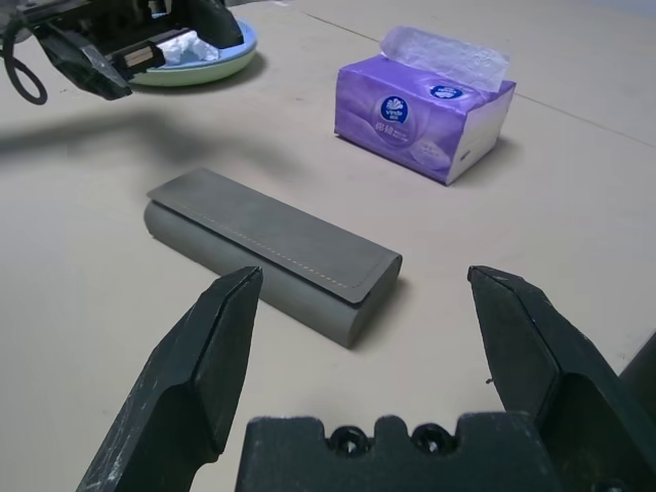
> The purple tissue box: how wide?
3.0 in
> What is the maximum extent of the purple tissue box?
5.6 in
> What's the distance to the purple tissue box from the camera position?
11.9 in
